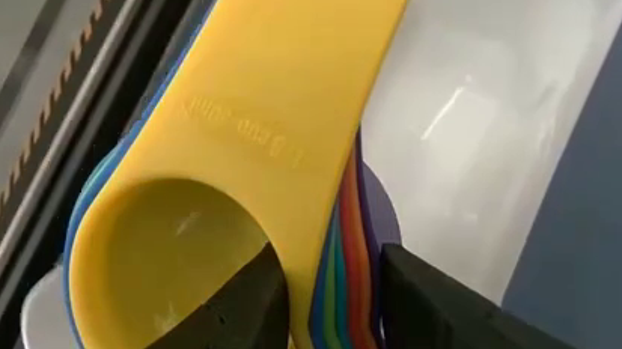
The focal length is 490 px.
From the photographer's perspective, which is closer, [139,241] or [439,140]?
[139,241]

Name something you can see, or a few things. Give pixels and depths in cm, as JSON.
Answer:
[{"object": "white basket", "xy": [512, 101], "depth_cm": 21.0}, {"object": "bowl walls", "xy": [332, 318], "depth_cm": 9.4}, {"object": "measuring cups", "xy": [258, 160], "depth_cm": 8.6}]

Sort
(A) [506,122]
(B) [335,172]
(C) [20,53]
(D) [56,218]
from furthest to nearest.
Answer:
1. (C) [20,53]
2. (D) [56,218]
3. (A) [506,122]
4. (B) [335,172]

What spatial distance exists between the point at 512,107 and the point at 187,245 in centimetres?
15.9

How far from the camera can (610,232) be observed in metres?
0.198

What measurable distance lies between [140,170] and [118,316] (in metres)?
0.033

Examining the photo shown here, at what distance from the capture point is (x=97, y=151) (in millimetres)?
267

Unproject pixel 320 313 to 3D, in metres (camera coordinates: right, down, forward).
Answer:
(0.002, 0.026, 0.092)

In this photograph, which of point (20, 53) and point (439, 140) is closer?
point (439, 140)

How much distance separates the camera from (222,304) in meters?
0.074

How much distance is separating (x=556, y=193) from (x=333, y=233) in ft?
0.493

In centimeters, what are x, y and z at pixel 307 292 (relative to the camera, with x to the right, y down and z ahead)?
(-0.1, 2.1, 8.6)

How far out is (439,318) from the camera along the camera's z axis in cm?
7.3

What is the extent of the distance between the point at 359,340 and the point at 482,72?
15.3cm

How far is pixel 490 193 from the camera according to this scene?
205mm

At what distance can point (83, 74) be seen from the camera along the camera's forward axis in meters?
0.276

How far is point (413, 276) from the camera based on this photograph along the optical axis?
8.7 centimetres

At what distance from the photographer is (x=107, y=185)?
0.089 m
